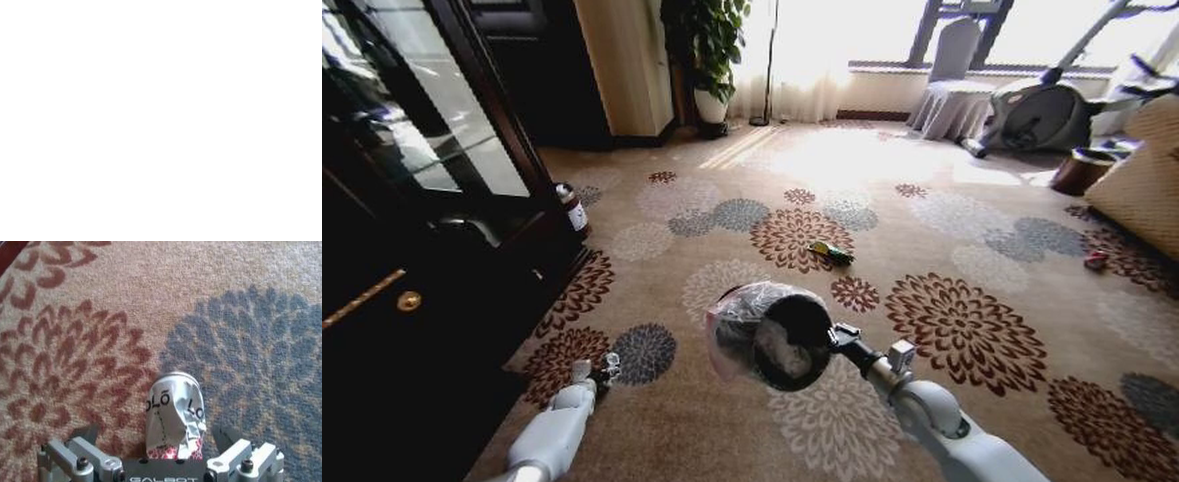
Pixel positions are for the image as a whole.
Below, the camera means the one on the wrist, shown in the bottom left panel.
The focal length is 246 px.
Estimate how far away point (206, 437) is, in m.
0.243
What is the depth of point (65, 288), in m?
0.417
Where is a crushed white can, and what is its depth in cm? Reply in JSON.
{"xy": [174, 418], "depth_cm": 20.7}
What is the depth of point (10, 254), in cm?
49.5
